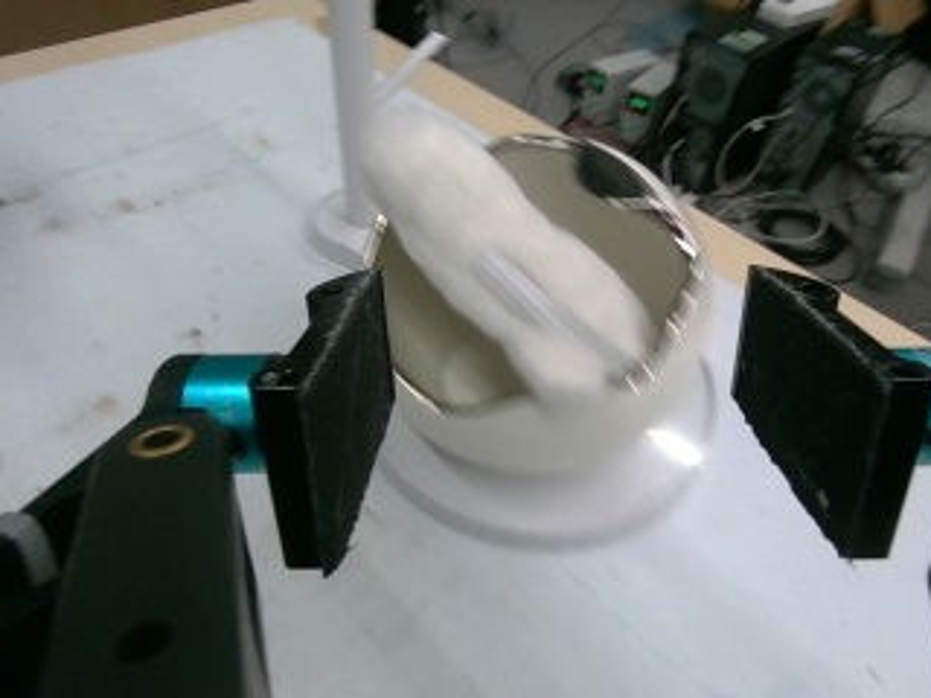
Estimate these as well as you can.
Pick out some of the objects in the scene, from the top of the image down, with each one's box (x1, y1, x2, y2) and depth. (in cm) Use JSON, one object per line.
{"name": "white stand", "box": [314, 0, 448, 268], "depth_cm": 36.1}
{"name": "white fluffy roller", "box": [364, 108, 655, 404], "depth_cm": 17.8}
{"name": "beige bowl", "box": [367, 137, 710, 474], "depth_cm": 29.1}

